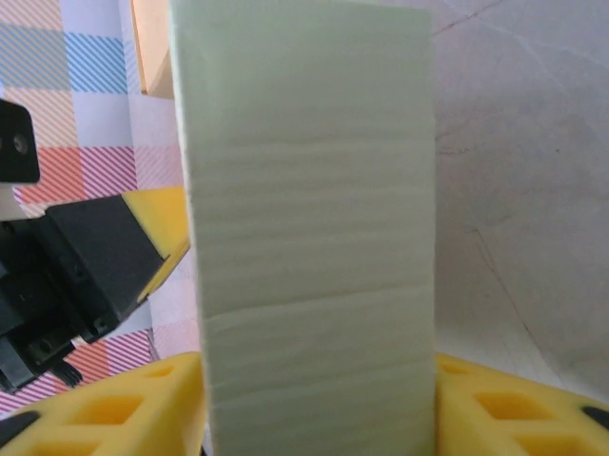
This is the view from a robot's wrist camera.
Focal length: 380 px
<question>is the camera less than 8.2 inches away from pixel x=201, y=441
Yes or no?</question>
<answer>yes</answer>
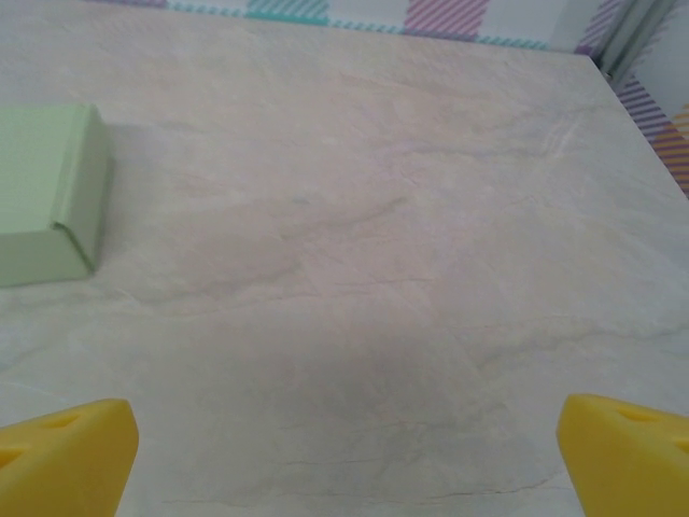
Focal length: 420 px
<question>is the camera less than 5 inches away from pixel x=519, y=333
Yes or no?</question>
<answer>no</answer>
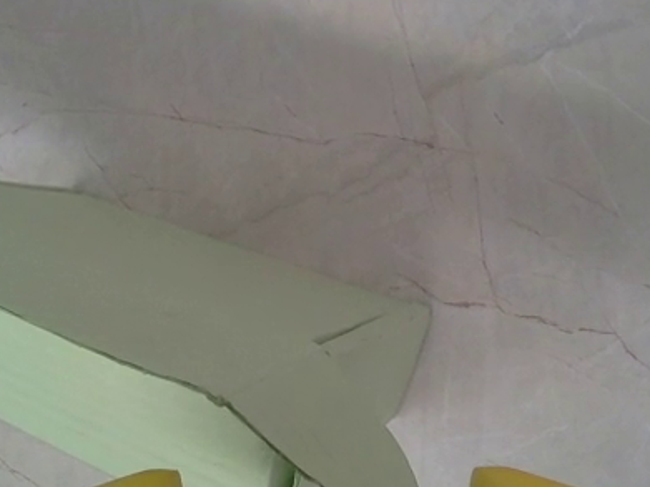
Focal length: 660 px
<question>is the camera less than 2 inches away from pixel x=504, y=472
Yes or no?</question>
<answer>no</answer>
